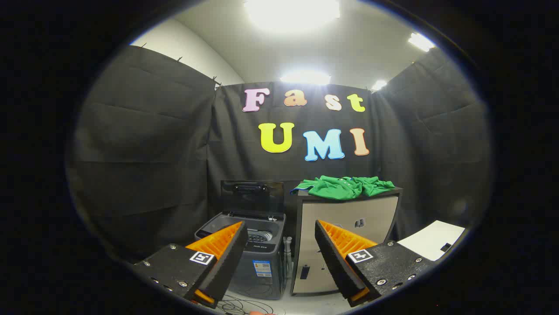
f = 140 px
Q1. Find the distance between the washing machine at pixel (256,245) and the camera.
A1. approx. 45.8 cm

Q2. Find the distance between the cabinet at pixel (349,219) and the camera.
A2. approx. 40.6 cm

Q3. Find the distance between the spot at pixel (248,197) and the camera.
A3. approx. 73.0 cm

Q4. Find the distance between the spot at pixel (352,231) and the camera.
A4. approx. 40.3 cm

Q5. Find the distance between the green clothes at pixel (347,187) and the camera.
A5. approx. 45.3 cm

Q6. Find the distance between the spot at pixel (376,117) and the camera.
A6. approx. 123.8 cm

